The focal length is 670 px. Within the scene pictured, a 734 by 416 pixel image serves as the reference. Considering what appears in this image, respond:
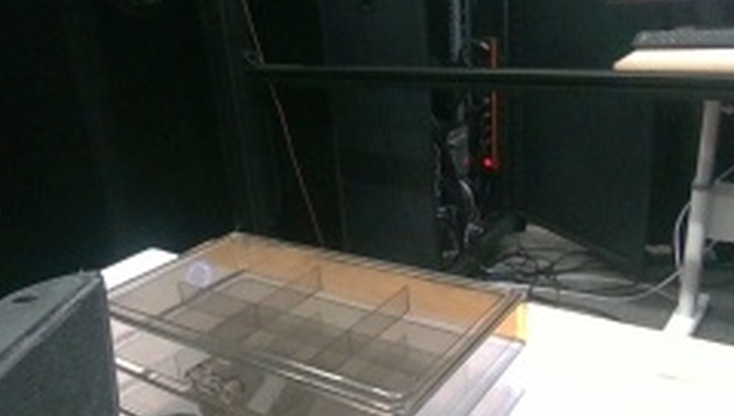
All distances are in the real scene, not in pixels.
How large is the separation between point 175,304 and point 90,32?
1.17m

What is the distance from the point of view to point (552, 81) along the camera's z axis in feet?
3.96

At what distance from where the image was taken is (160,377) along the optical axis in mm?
369

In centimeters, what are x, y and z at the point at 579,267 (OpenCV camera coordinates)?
(68.6, 19.5, 215.4)

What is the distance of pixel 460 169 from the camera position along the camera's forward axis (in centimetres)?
207.8

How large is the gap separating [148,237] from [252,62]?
1.592 feet

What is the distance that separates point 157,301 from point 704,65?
1.10 m

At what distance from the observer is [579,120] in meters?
1.99

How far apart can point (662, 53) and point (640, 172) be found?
51.0 centimetres

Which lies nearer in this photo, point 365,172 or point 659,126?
point 365,172

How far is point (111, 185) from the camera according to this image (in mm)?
1501

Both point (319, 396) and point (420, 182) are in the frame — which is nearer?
point (319, 396)

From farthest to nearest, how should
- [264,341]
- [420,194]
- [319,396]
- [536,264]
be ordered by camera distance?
[536,264]
[420,194]
[264,341]
[319,396]

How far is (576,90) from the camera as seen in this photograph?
118.7 centimetres

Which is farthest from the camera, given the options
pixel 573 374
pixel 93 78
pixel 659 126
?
pixel 659 126

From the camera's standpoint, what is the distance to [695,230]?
1.65 m

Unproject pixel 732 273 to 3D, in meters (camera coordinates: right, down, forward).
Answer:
(1.112, 0.202, 2.025)

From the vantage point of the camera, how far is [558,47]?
2.04 m

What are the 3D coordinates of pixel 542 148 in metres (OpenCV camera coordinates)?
(0.571, -0.191, 2.188)

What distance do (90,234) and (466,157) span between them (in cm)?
117.2

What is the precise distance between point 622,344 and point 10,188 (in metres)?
1.22

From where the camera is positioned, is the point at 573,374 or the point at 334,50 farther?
the point at 334,50

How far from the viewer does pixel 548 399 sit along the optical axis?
445mm
